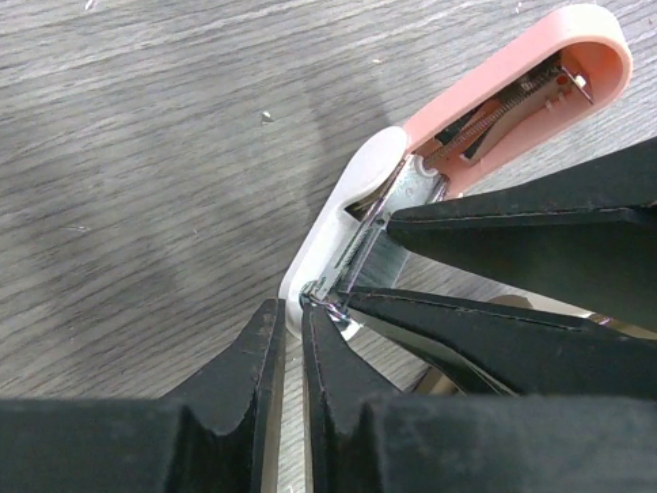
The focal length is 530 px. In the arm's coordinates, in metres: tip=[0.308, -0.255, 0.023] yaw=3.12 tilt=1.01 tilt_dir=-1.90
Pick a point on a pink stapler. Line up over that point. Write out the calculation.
Pink stapler: pixel (566, 67)
Going straight down, the gripper lands at: (284, 312)
Error right in the picture ~ 0.045 m
Error up in the picture ~ 0.060 m
Picture right, in the arm's axes = (cos(yaw), sin(yaw)) = (cos(3.12), sin(3.12)) = (-1.000, 0.022)
Picture up, in the arm's axes = (-sin(yaw), cos(yaw)) = (-0.022, -1.000)
Move = error right * picture right + error up * picture up = 0.045 * (-1.000, 0.022) + 0.060 * (-0.022, -1.000) = (-0.046, -0.059) m
Target = tip + move = (0.308, -0.255) + (-0.046, -0.059) = (0.262, -0.314) m
Length of the move = sqrt((-0.046)**2 + (-0.059)**2) = 0.075 m
Already lined up (within 0.02 m)? 0.075 >= 0.02, so no
